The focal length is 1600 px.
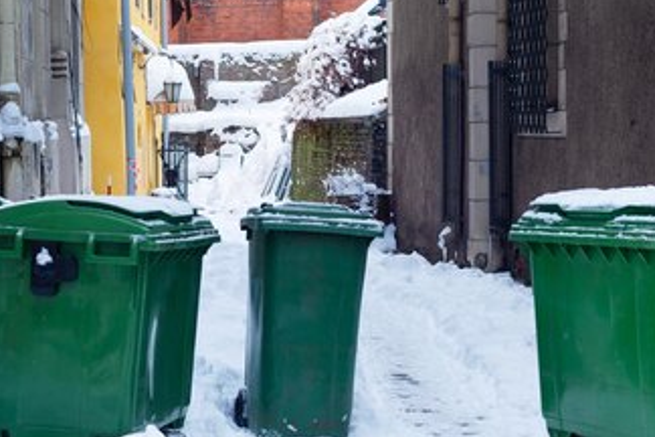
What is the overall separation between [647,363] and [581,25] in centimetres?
677

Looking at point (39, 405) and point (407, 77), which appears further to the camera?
point (407, 77)

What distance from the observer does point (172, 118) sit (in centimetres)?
4055

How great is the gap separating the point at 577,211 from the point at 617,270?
1.28ft

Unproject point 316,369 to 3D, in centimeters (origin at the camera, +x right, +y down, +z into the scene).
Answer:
(-6, 75, 803)

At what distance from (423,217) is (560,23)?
240 inches

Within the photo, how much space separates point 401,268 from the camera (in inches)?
698

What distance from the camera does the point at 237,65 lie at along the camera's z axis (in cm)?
4417

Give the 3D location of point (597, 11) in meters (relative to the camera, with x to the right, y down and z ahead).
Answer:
(2.03, -1.56, 12.01)

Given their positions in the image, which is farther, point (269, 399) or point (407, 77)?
point (407, 77)

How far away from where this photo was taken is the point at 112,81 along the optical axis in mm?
25238

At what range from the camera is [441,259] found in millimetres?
17652

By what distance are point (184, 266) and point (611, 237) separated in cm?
213

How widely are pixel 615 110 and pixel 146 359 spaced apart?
5.56m

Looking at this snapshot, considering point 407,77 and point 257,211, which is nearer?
point 257,211

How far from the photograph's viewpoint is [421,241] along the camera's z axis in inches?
753

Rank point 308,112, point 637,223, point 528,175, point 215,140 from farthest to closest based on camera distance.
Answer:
point 215,140
point 308,112
point 528,175
point 637,223

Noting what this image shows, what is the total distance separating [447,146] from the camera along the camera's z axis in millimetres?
17181

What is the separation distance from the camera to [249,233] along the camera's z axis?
8158 millimetres

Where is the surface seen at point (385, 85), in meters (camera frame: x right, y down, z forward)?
(0.87, -1.99, 24.11)

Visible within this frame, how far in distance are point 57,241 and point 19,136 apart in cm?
617

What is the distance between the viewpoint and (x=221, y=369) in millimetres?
9327

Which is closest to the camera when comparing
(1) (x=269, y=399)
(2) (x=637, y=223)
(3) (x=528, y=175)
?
(2) (x=637, y=223)
